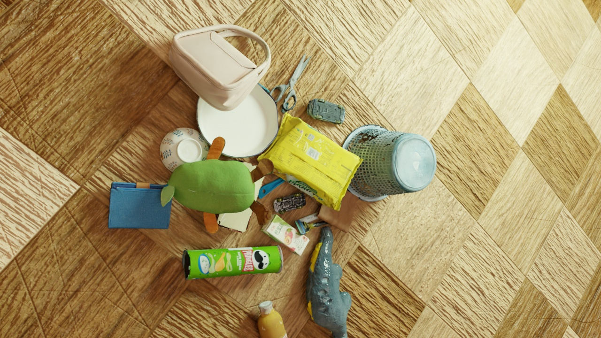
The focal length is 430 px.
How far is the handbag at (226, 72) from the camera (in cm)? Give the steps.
Edges: (169, 58), (271, 58)
Actual size across the view ~ 24.0 cm
Apparent size = 271 - 169 = 102 px
Distance from the camera = focal length * actual size / apparent size = 430 * 24.0 / 102 = 101.2 cm
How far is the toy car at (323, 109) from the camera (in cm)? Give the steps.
Edges: (307, 106), (345, 115)
Actual size across the view ~ 10.5 cm
Apparent size = sqrt((345 - 307)**2 + (115 - 106)**2) = 39 px
Distance from the camera = focal length * actual size / apparent size = 430 * 10.5 / 39 = 115.8 cm
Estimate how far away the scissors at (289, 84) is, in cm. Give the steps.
Edges: (307, 57), (271, 95)
Actual size across the view ~ 13.7 cm
Apparent size = sqrt((307 - 271)**2 + (95 - 57)**2) = 52 px
Distance from the camera = focal length * actual size / apparent size = 430 * 13.7 / 52 = 113.3 cm
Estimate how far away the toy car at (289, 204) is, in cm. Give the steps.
Edges: (273, 207), (305, 199)
Actual size across the view ~ 8.7 cm
Apparent size = sqrt((305 - 273)**2 + (207 - 199)**2) = 33 px
Distance from the camera = focal length * actual size / apparent size = 430 * 8.7 / 33 = 113.4 cm
